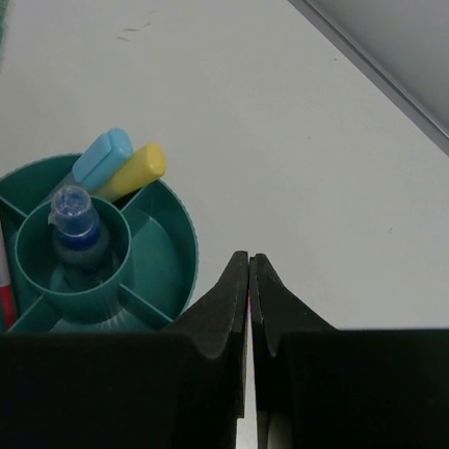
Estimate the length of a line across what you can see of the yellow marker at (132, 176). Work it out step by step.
Actual size ≈ 1.8 cm
Edges: (122, 166), (142, 186)
Size in the image = √((142 - 122)² + (186 - 166)²) = 28 px
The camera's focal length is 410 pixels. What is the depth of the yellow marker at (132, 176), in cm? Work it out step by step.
Distance from the camera = focal length · actual size / size in the image = 410 · 1.8 / 28 = 26.4 cm
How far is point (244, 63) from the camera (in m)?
0.480
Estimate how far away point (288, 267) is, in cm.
38.4
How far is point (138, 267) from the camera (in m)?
0.321
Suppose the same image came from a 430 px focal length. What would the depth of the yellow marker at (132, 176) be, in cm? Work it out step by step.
Distance from the camera = focal length · actual size / size in the image = 430 · 1.8 / 28 = 27.6 cm
